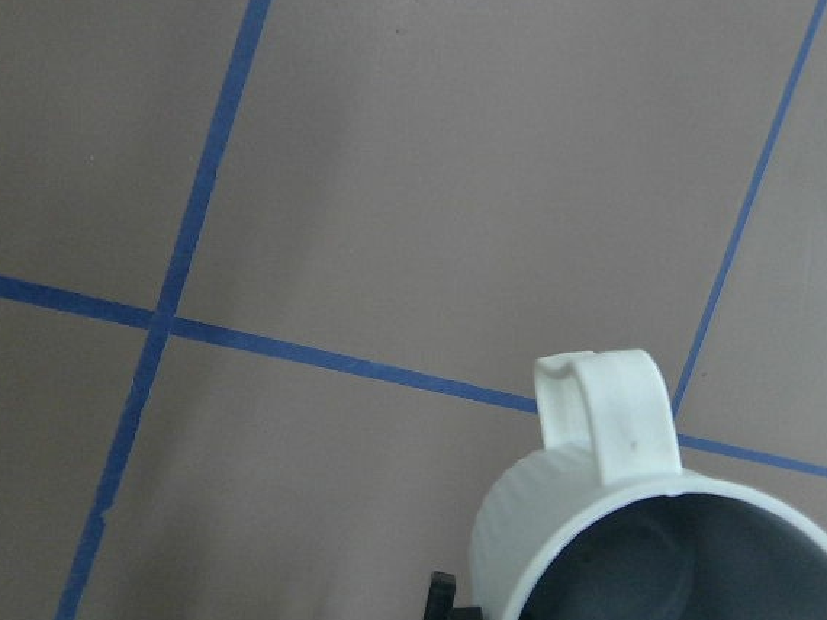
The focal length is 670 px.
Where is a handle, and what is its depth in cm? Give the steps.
Location: (602, 404)
Endpoints: (596, 353), (616, 479)
Span in pixels = √((616 - 596)² + (479 - 353)²) = 128 px
True span ≈ 3.4 cm
Depth = focal length · true span / span in pixels = 670 · 3.4 / 128 = 17.8 cm
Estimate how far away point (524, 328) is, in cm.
45.3
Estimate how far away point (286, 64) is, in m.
0.346
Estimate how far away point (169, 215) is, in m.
0.333
